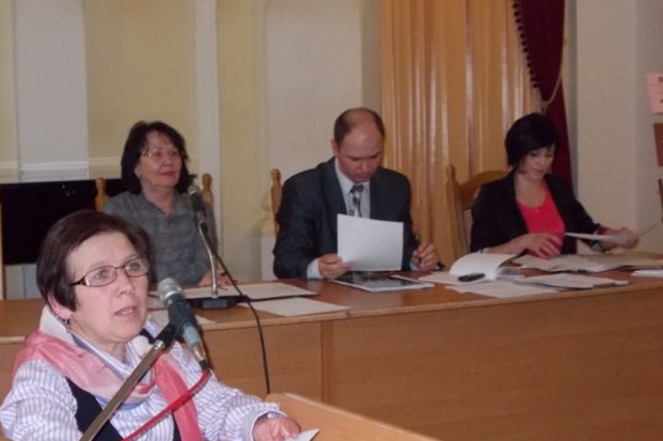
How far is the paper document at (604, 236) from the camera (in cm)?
438.6
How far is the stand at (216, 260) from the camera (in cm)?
370.2
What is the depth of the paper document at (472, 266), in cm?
414.1
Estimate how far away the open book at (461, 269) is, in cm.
414.1
